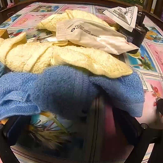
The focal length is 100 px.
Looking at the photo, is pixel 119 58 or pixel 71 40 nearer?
pixel 71 40

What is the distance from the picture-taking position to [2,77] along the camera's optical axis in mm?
84

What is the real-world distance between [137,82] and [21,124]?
13.1 cm

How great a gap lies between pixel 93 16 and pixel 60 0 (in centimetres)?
111.3

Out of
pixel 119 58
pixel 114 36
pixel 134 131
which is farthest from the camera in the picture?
pixel 119 58

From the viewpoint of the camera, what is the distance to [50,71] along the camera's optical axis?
78mm

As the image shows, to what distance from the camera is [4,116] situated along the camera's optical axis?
0.081 metres

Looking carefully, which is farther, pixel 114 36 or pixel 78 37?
pixel 114 36

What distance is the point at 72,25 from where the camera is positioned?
102 millimetres

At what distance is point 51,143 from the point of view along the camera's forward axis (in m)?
0.089

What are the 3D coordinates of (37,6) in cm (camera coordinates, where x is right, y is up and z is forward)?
(-22.4, 40.6, 36.8)

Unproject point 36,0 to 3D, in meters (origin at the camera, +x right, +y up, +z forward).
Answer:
(-0.535, 1.012, 0.809)

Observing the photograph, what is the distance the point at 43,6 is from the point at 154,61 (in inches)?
20.99

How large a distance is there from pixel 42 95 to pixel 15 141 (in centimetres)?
5.3

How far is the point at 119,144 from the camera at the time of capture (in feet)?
0.304

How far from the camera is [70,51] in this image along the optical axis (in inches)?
3.47

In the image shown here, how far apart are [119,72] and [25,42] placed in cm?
11.3

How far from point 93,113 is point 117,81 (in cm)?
4.8

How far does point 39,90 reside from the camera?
0.240ft

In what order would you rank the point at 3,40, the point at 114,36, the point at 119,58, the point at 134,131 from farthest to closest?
1. the point at 119,58
2. the point at 114,36
3. the point at 3,40
4. the point at 134,131

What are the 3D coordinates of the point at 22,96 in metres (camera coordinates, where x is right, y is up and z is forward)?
(-0.058, -0.016, 0.084)

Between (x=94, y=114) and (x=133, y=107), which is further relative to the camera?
(x=94, y=114)

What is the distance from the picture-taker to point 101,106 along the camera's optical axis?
11.9 centimetres
